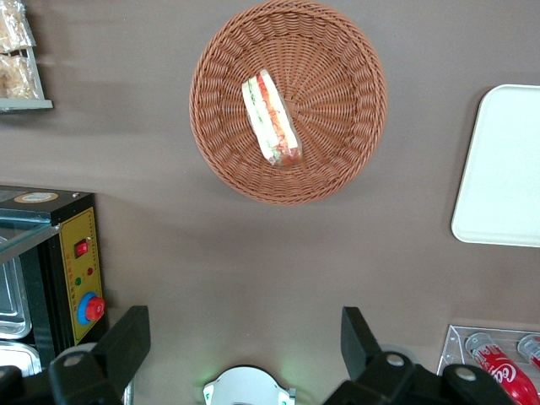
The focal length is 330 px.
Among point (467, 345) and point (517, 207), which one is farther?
point (467, 345)

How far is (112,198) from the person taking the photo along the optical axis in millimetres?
603

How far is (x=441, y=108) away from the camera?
20.61 inches

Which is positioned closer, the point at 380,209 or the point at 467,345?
the point at 380,209

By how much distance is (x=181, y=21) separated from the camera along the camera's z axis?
508 mm

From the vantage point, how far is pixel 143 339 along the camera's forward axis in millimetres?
142

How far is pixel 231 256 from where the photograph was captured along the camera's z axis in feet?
2.049

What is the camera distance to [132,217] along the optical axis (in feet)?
2.007

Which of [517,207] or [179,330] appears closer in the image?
[517,207]

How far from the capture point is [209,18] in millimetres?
505

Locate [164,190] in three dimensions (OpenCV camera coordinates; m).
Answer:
(-0.196, -0.030, 0.592)

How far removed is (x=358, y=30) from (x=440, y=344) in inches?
23.75

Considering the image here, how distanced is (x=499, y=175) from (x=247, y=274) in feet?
1.562

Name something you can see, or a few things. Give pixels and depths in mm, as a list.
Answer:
- beige tray (502, 169): 545 mm
- yellow control panel (80, 270): 565 mm
- round reddish-brown basket (337, 85): 513 mm
- sandwich (271, 118): 454 mm

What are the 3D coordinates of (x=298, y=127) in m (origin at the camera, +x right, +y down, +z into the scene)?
(0.042, -0.129, 0.536)

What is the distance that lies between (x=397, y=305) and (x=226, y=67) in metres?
0.532

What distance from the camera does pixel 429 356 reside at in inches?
26.26

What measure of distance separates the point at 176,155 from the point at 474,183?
0.514m
